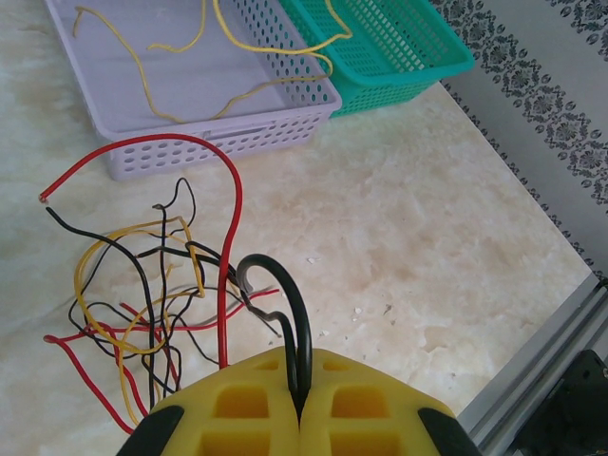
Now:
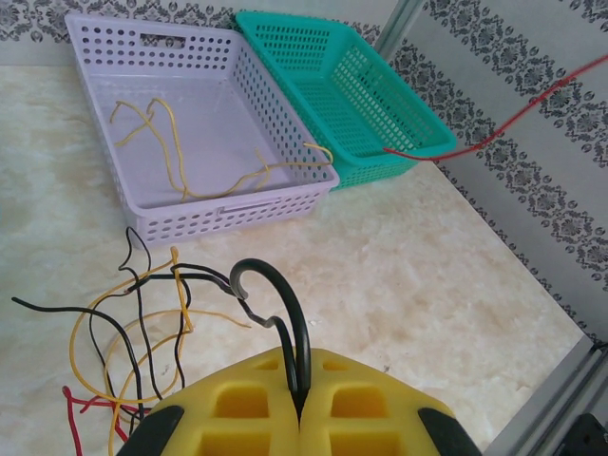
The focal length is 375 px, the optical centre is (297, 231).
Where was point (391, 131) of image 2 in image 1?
[400, 50]
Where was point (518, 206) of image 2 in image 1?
[534, 137]
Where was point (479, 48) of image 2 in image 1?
out of view
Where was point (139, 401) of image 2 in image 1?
[124, 343]
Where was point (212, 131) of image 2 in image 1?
[197, 47]
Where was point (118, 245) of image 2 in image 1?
[93, 176]
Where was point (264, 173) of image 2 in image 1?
[255, 93]
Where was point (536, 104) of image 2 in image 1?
[568, 16]
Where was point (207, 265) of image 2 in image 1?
[195, 199]
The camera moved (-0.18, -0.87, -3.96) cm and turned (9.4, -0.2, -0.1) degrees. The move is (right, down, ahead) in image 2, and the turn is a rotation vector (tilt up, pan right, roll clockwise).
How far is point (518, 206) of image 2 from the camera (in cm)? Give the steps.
Match in image 1: (534, 137)
Lens distortion: small
Without the rotation = (534, 137) rotated by (-9.4, 0.2, 0.1) degrees = (530, 201)
Parallax in x = 530 - 518 = 12 px
Pixels from centre = 530 - 297 = 233 px
Depth = (focal length · move right - pixels from centre · move ahead) / parallax = (375 · (-0.18) - 233 · (-3.96)) / 12 = (-67.5 - (-922.68)) / 12 = 855.18 / 12 = 71.3 cm
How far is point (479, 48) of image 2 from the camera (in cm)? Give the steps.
Match in image 1: out of view, so can't triangulate
Depth ≈ 70.1 cm
